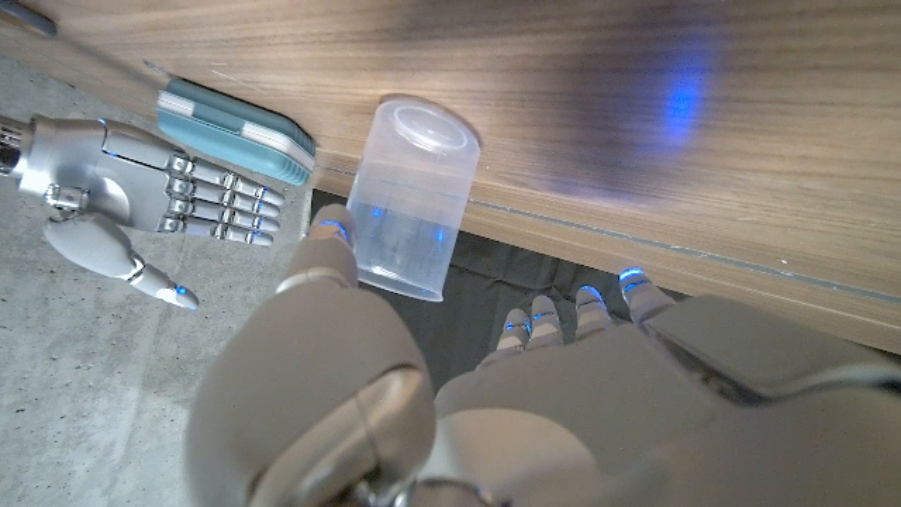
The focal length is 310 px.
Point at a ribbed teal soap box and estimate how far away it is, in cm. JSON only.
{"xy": [230, 128], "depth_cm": 26.5}
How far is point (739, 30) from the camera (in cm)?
7.7
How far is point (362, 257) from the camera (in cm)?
17.3
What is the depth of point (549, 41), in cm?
10.0
